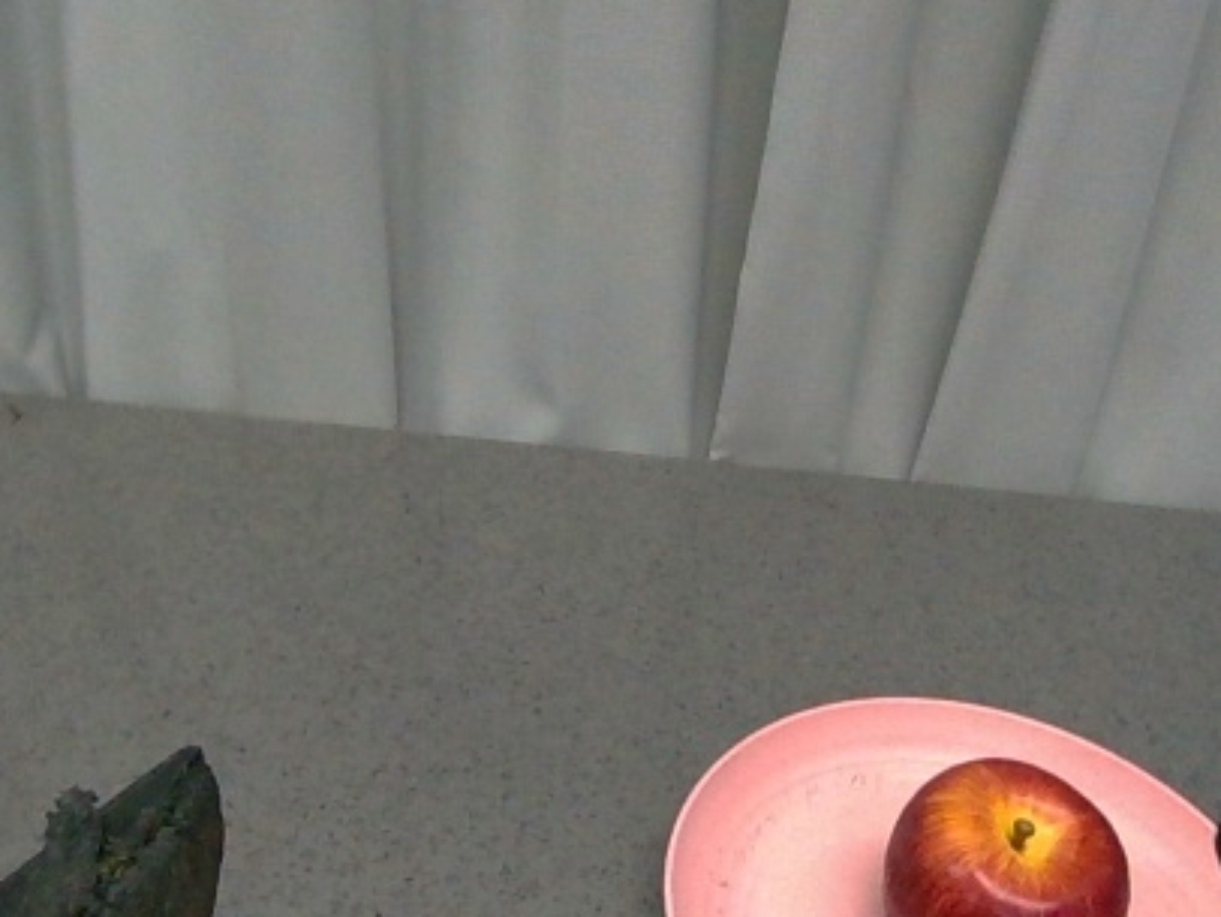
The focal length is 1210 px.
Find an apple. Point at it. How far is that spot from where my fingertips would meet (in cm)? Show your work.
Where the fingertips would meet: at (721, 792), depth ≈ 10.2 cm
Apple: at (1005, 870), depth ≈ 38.6 cm
Forward = object depth - fingertip depth = 38.6 - 10.2 = 28.4 cm
Right of the fingertips ≈ 12.1 cm
Down from the fingertips ≈ 7.7 cm
Distance = √(forward² + right² + down²) = √(28.4² + 12.1² + 7.7²) = 31.8 cm
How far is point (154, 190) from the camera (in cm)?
70.0
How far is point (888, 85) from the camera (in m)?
0.619
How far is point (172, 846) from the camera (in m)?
0.088
